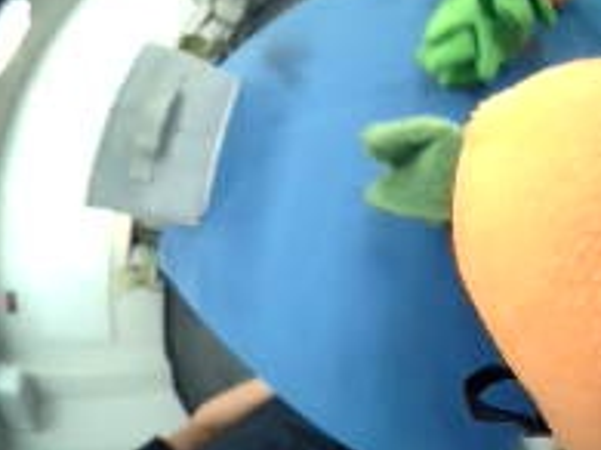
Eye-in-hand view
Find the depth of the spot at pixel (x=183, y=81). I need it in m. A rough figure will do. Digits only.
0.26
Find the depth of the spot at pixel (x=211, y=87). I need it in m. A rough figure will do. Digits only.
0.29
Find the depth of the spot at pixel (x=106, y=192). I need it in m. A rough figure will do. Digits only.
0.21
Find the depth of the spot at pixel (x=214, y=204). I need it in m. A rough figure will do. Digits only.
0.29
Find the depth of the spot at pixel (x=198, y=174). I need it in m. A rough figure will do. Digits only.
0.28
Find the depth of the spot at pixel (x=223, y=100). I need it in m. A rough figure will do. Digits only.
0.30
